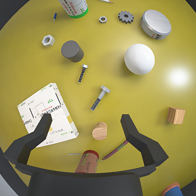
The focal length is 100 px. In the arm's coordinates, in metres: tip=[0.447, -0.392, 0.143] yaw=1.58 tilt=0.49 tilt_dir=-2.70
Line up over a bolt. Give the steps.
Bolt: at (100, 97)
Where the gripper would land: (99, 101)
Gap right in the picture ≈ 0.004 m
Gap up in the picture ≈ 0.011 m
Picture right, in the arm's axes = (cos(yaw), sin(yaw)) = (cos(1.58), sin(1.58)) = (-0.009, 1.000)
Picture up, in the arm's axes = (-sin(yaw), cos(yaw)) = (-1.000, -0.009)
Move = gap right * picture right + gap up * picture up = 0.004 * (-0.009, 1.000) + 0.011 * (-1.000, -0.009) = (-0.011, 0.004) m
Target = tip + move = (0.447, -0.392) + (-0.011, 0.004) = (0.436, -0.388) m
Length of the move = sqrt((-0.011)^2 + 0.004^2) = 0.012 m
Lined up already (within 0.02 m)? 0.012 < 0.02, so yes
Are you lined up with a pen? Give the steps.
Pen: at (115, 150)
Where the gripper would land: (99, 101)
Gap right in the picture ≈ 0.053 m
Gap up in the picture ≈ -0.128 m
Picture right, in the arm's axes = (cos(yaw), sin(yaw)) = (cos(1.58), sin(1.58)) = (-0.009, 1.000)
Picture up, in the arm's axes = (-sin(yaw), cos(yaw)) = (-1.000, -0.009)
Move = gap right * picture right + gap up * picture up = 0.053 * (-0.009, 1.000) + (-0.128) * (-1.000, -0.009) = (0.128, 0.054) m
Target = tip + move = (0.447, -0.392) + (0.128, 0.054) = (0.575, -0.338) m
Length of the move = sqrt(0.128^2 + 0.054^2) = 0.139 m
Lined up (within 0.02 m)? 0.139 >= 0.02, so no
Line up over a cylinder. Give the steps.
Cylinder: at (100, 131)
Where the gripper would land: (99, 101)
Gap right in the picture ≈ 0.009 m
Gap up in the picture ≈ -0.060 m
Picture right, in the arm's axes = (cos(yaw), sin(yaw)) = (cos(1.58), sin(1.58)) = (-0.009, 1.000)
Picture up, in the arm's axes = (-sin(yaw), cos(yaw)) = (-1.000, -0.009)
Move = gap right * picture right + gap up * picture up = 0.009 * (-0.009, 1.000) + (-0.060) * (-1.000, -0.009) = (0.060, 0.010) m
Target = tip + move = (0.447, -0.392) + (0.060, 0.010) = (0.507, -0.382) m
Length of the move = sqrt(0.060^2 + 0.010^2) = 0.061 m
Lined up already (within 0.02 m)? 0.061 >= 0.02, so no
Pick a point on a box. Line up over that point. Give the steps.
Box: at (48, 105)
Where the gripper would land: (99, 101)
Gap right in the picture ≈ -0.124 m
Gap up in the picture ≈ -0.012 m
Picture right, in the arm's axes = (cos(yaw), sin(yaw)) = (cos(1.58), sin(1.58)) = (-0.009, 1.000)
Picture up, in the arm's axes = (-sin(yaw), cos(yaw)) = (-1.000, -0.009)
Move = gap right * picture right + gap up * picture up = -0.124 * (-0.009, 1.000) + (-0.012) * (-1.000, -0.009) = (0.013, -0.124) m
Target = tip + move = (0.447, -0.392) + (0.013, -0.124) = (0.460, -0.516) m
Length of the move = sqrt(0.013^2 + (-0.124)^2) = 0.125 m
Lined up already (within 0.02 m)? 0.125 >= 0.02, so no
